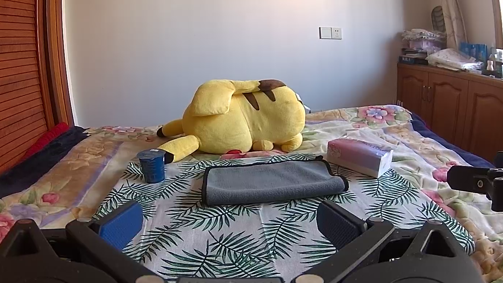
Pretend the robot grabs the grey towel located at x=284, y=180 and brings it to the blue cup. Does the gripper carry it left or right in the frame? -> left
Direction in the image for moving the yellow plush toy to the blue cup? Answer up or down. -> down
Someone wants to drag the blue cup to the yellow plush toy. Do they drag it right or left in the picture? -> right
